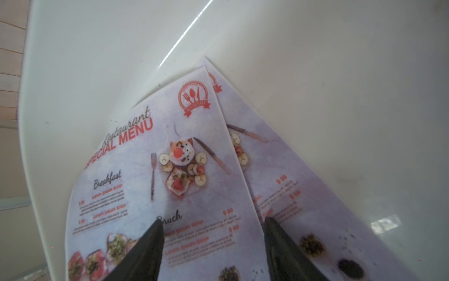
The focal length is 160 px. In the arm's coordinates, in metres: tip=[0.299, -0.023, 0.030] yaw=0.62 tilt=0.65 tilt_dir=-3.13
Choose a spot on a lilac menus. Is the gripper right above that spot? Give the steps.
Lilac menus: at (194, 170)
Where the gripper would land: (223, 229)
Error right in the image ≈ -0.020 m
Error up in the image ≈ 0.031 m
Image right, in the arm's axes = (cos(yaw), sin(yaw)) = (cos(0.62), sin(0.62)) = (0.814, 0.581)
Image up, in the arm's axes = (-sin(yaw), cos(yaw)) = (-0.581, 0.814)
Move = error right × image right + error up × image up = -0.020 × (0.814, 0.581) + 0.031 × (-0.581, 0.814) = (-0.034, 0.014) m
New position = tip + move = (0.299, -0.023) + (-0.034, 0.014) = (0.265, -0.009) m
Length of the move = √((-0.034)² + 0.014²) = 0.037 m
Lined up (within 0.02 m)? 0.037 ≥ 0.02, so no
